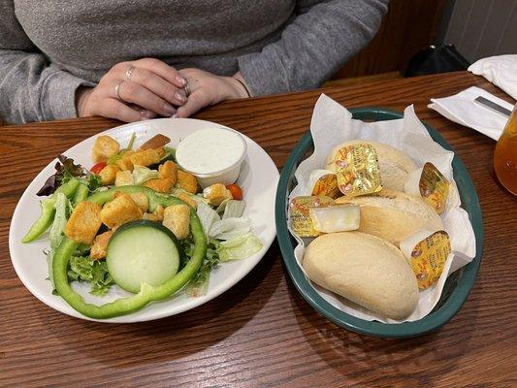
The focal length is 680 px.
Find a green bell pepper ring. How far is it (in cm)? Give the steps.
Pixel: (145, 289)
Opposite edges: (62, 297), (202, 227)
Apparent size = sqrt((202 - 62)**2 + (297 - 227)**2) = 157 px
True size ~ 12.6 cm
Depth = focal length * true size / apparent size = 680 * 12.6 / 157 = 54.6 cm
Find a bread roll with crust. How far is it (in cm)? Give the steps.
Pixel: (364, 272)
Opposite edges: (308, 245), (417, 299)
Apparent size = sqrt((417 - 308)**2 + (299 - 245)**2) = 122 px
True size ~ 9.2 cm
Depth = focal length * true size / apparent size = 680 * 9.2 / 122 = 51.3 cm
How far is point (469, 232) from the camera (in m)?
0.542
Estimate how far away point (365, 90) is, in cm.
75.7
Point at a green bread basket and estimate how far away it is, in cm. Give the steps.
Pixel: (454, 280)
Opposite edges: (285, 164), (460, 307)
Apparent size = sqrt((460 - 285)**2 + (307 - 164)**2) = 226 px
True size ~ 17.2 cm
Depth = focal length * true size / apparent size = 680 * 17.2 / 226 = 51.8 cm
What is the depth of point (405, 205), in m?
0.552
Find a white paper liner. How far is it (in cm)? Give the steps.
Pixel: (419, 152)
Opposite edges: (324, 94), (440, 294)
Apparent size = sqrt((440 - 324)**2 + (294 - 94)**2) = 231 px
True size ~ 20.8 cm
Depth = focal length * true size / apparent size = 680 * 20.8 / 231 = 61.2 cm
